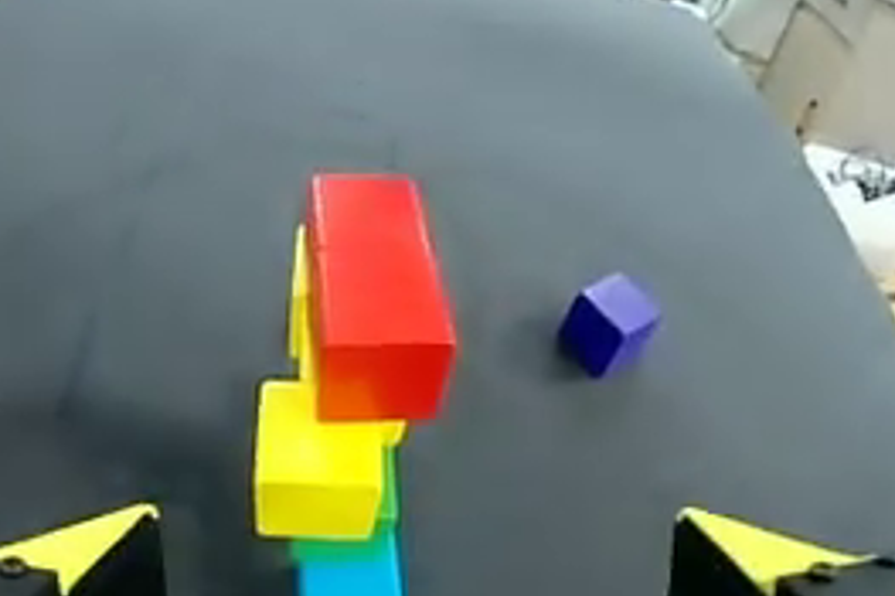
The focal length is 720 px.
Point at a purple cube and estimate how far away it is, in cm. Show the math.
Position in the image: (610, 318)
Endpoints: (573, 359), (640, 291)
Size in the image = √((640 − 573)² + (359 − 291)²) = 95 px
Actual size ≈ 4.4 cm
Distance from the camera = focal length × actual size / size in the image = 720 × 4.4 / 95 = 33.3 cm
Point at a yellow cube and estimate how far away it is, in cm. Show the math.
Position in the image: (318, 471)
Endpoints: (258, 458), (384, 465)
Size in the image = √((384 − 258)² + (465 − 458)²) = 126 px
Actual size ≈ 3.0 cm
Distance from the camera = focal length × actual size / size in the image = 720 × 3.0 / 126 = 17.1 cm
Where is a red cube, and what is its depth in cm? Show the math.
Position in the image: (386, 335)
Endpoints: (312, 299), (445, 296)
Size in the image = √((445 − 312)² + (299 − 296)²) = 133 px
Actual size ≈ 3.1 cm
Distance from the camera = focal length × actual size / size in the image = 720 × 3.1 / 133 = 16.8 cm
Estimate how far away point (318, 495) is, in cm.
16.6
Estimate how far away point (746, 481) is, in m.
0.291
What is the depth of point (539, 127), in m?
0.479
